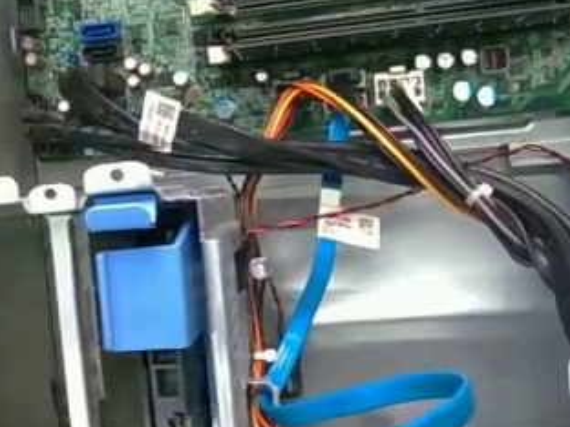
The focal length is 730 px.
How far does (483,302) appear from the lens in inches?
13.24

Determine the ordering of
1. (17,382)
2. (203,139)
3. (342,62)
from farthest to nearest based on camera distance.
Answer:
(342,62) > (17,382) > (203,139)

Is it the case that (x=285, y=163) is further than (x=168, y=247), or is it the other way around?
(x=285, y=163)

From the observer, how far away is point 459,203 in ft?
0.86

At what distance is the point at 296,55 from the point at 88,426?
0.604 ft

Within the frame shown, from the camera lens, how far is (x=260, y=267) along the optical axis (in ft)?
0.86

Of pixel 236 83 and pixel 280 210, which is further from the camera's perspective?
pixel 280 210

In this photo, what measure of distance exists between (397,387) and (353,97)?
0.431ft

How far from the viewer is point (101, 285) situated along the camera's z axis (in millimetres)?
179

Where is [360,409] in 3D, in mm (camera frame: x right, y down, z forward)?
(22, 59, 220)

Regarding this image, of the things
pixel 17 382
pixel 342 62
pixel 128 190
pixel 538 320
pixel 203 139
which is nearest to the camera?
pixel 128 190

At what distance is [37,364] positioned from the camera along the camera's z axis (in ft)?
1.00

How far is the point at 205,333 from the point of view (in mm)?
193

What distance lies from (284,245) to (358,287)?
1.54 inches

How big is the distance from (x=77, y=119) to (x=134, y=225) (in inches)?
4.40

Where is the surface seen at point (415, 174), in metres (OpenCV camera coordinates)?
(0.045, -0.013, 0.262)

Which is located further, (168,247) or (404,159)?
(404,159)

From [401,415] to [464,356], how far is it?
0.129ft

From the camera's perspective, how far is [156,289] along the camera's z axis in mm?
181

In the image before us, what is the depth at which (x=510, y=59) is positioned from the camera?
0.31m

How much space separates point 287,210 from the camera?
1.113ft

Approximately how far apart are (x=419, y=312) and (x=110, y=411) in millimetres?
184

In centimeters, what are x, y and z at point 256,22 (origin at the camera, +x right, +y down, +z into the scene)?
(-1.3, -8.1, 31.5)
